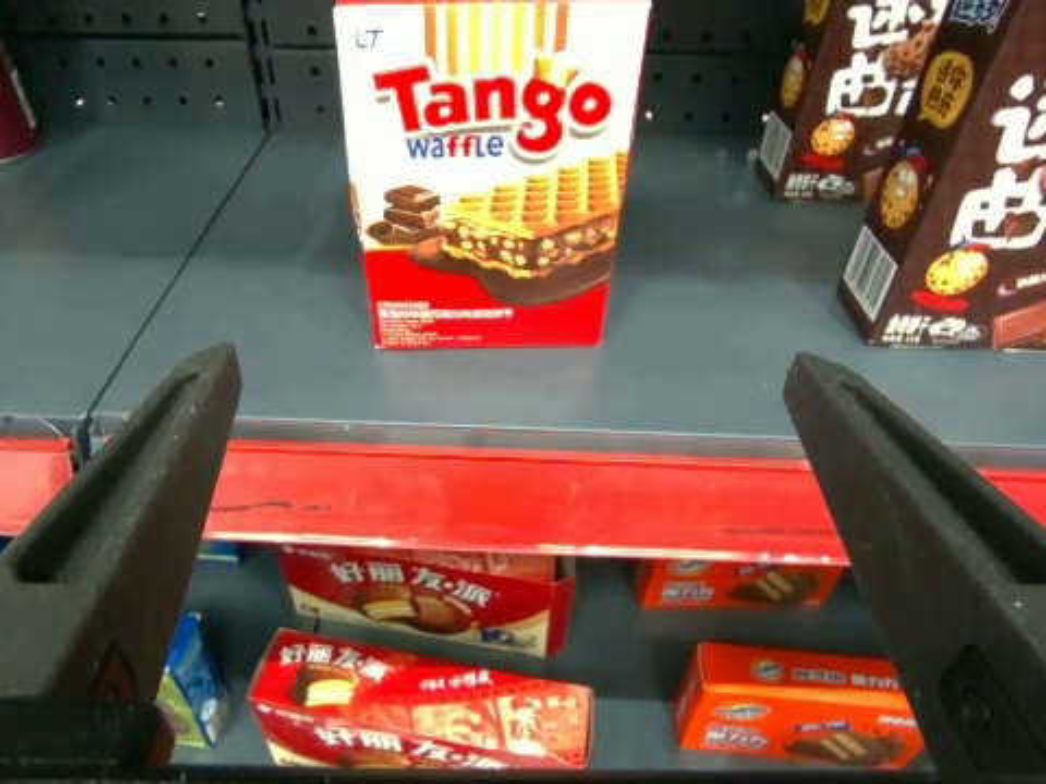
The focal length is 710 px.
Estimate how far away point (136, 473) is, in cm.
9.2
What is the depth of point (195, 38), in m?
0.437
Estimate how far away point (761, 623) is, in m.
0.606
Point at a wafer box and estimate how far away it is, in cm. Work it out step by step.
Pixel: (493, 177)
Endpoints: (349, 175), (626, 175)
Size in pixels = 626 - 349 = 277 px
True size ~ 9.4 cm
Distance = focal length * true size / size in pixels = 710 * 9.4 / 277 = 24.1 cm
